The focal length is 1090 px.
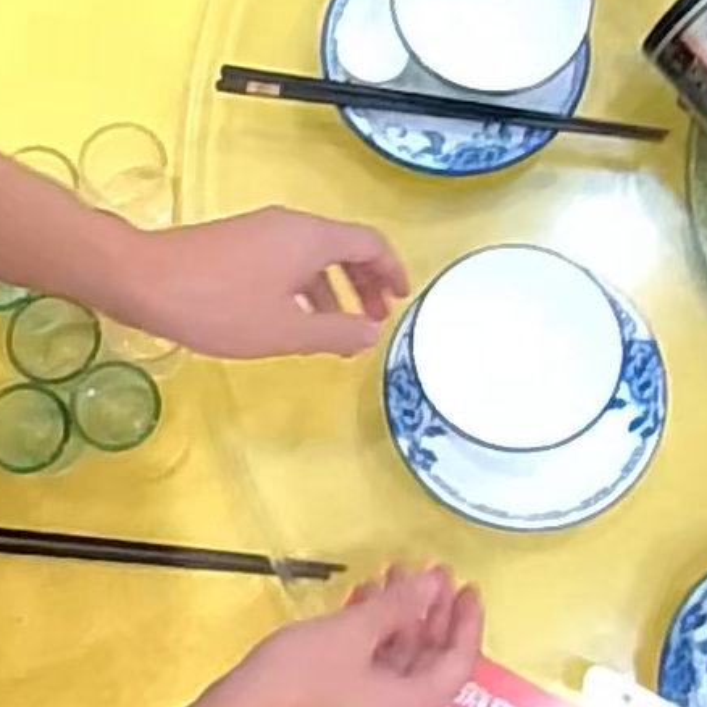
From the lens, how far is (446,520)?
2.185ft

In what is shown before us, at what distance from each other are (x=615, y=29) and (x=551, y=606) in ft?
1.237

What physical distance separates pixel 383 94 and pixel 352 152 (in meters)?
0.057

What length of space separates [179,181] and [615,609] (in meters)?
0.382

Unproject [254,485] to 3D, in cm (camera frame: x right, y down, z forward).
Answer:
(-6.1, 8.1, 67.3)

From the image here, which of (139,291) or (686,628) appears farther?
(686,628)

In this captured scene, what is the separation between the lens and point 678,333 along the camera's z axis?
696mm

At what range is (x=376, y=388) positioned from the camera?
26.38 inches

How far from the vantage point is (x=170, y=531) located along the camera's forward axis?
66.7 cm

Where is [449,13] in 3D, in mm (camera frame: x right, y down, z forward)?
(59, -209, 681)

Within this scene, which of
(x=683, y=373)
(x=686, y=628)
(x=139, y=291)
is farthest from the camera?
(x=683, y=373)

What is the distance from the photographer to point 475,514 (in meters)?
0.627

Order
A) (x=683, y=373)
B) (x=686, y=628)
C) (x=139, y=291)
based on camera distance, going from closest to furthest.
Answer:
(x=139, y=291) → (x=686, y=628) → (x=683, y=373)

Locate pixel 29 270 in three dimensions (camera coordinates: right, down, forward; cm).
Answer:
(-13.8, -3.5, 46.2)

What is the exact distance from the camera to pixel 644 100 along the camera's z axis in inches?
28.87

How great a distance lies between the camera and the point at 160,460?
674 millimetres

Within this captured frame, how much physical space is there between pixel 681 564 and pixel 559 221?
8.92 inches

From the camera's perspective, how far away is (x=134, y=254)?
1.552ft

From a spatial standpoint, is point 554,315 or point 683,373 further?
point 683,373

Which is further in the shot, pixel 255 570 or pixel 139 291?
pixel 255 570

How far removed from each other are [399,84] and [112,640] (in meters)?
0.380

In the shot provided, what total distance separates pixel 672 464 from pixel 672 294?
0.107 m

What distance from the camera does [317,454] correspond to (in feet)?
2.211
